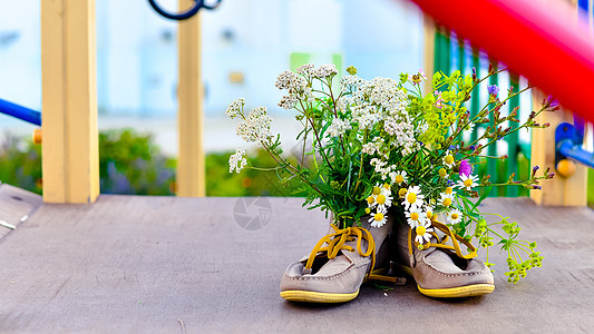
**Tell me if the boat shoe near (339,265) is wider than 0.056 m.**
yep

**I'd like the distance from the camera to the pair of shoes near (377,259). Report lengths in metres.**
~1.39 m

**How much length does the wildflower bouquet have? Report lengths in metres.**
~0.41 m

**camera to the wildflower bouquet distance pls
Report lengths in metres.**
~1.36 m

